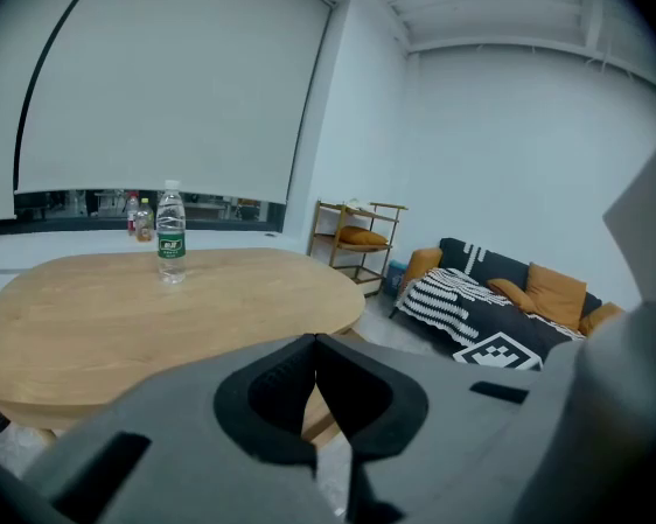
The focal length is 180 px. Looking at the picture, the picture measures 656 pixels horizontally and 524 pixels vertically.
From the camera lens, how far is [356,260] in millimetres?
1800

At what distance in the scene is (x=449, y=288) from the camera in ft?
3.206

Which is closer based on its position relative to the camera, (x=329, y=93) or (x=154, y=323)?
(x=154, y=323)

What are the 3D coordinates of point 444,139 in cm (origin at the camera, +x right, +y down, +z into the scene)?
(115.5, -116.5, 133.7)

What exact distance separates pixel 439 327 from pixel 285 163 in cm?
148.2

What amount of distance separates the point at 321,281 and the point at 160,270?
0.435m

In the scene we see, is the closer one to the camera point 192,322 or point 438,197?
point 192,322

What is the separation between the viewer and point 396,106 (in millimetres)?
1377

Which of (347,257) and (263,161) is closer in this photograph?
(263,161)

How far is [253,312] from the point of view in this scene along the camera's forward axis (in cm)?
33.3

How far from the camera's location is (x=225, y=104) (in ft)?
2.277

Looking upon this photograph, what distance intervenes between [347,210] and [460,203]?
1.164 m

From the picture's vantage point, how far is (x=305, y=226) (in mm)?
1203

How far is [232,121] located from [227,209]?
2.120 ft

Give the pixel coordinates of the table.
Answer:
(114,301)

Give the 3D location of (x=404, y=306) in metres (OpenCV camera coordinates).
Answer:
(0.505, 0.295, 1.120)

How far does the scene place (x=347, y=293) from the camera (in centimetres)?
50.7

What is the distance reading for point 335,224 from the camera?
141.9 centimetres
